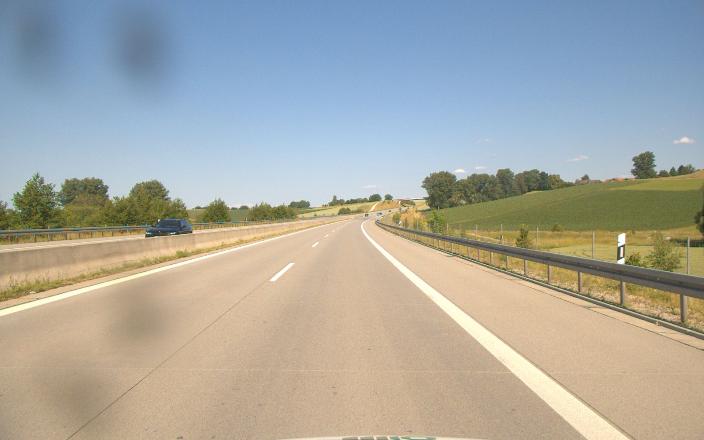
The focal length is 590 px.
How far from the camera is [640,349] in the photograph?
7196 mm

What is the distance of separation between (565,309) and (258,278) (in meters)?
7.80

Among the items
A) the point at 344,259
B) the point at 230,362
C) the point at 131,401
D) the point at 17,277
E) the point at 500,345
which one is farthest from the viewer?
the point at 344,259

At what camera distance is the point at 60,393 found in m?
5.18

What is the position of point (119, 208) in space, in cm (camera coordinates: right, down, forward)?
(-2585, -79, 6430)

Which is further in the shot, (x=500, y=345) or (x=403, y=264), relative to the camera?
(x=403, y=264)

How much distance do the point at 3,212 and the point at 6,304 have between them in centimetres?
3583

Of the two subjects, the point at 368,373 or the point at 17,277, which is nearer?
the point at 368,373

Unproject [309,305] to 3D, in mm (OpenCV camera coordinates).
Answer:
(-857, 1510, 10477)

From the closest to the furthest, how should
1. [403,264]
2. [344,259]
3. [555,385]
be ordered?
1. [555,385]
2. [403,264]
3. [344,259]

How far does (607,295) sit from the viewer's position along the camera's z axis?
472 inches

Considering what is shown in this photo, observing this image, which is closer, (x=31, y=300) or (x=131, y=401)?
(x=131, y=401)

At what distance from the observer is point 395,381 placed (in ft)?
18.5

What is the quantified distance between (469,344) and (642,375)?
6.71ft

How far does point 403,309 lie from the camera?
10.2 m

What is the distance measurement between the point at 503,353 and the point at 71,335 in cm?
549

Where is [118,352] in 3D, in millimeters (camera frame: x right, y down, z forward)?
(-2729, 1481, 6754)

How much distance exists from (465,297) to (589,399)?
22.0 ft

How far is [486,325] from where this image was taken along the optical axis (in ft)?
28.9

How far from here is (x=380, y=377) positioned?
578 centimetres

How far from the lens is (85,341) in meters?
7.40

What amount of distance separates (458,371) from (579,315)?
4572mm

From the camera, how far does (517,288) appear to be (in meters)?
13.5
